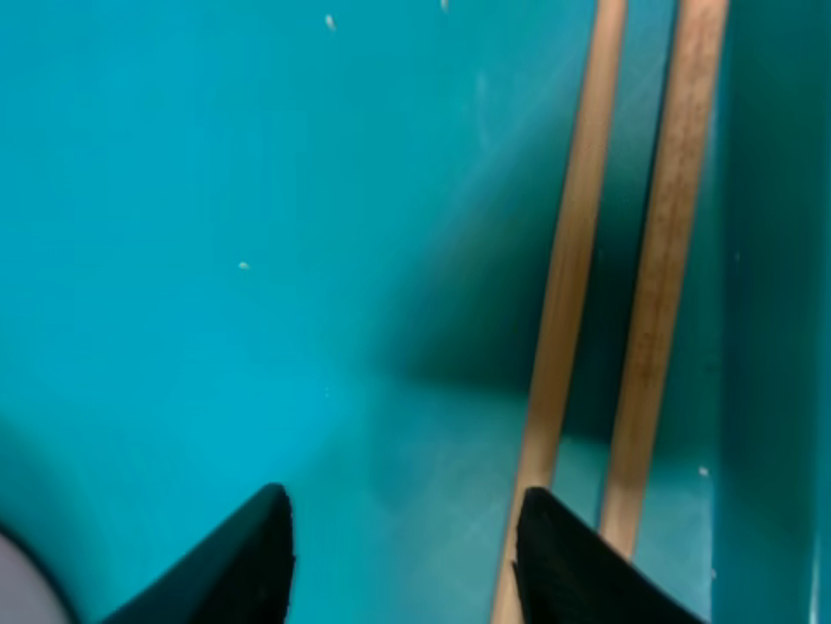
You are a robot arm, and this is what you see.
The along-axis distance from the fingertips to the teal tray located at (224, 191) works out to 5.7 cm.
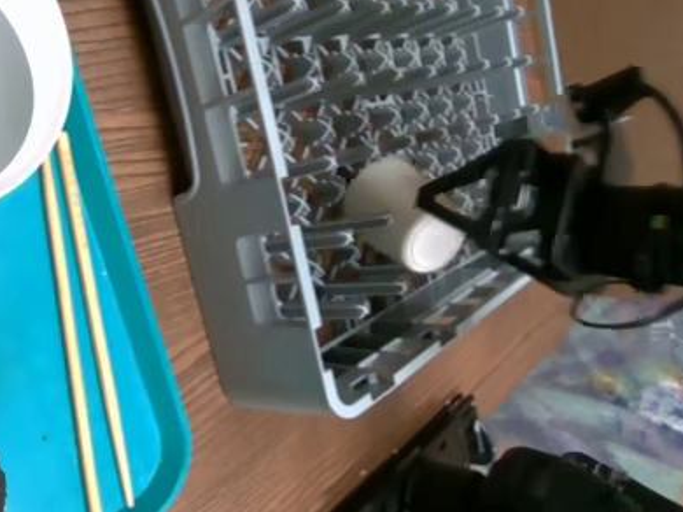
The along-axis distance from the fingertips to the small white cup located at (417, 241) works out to 32.3 cm.
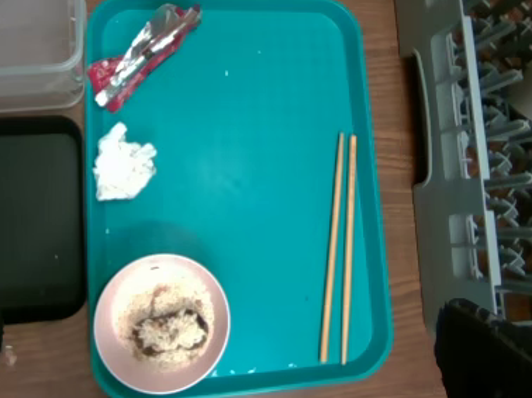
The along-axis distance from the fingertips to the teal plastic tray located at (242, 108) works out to 39.8 cm.
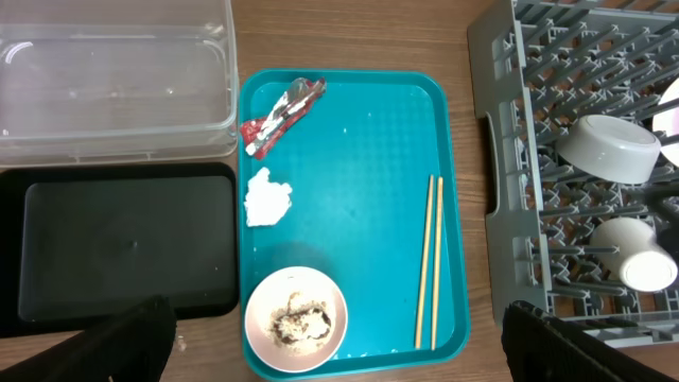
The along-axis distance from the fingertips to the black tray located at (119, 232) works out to 29.3 cm.
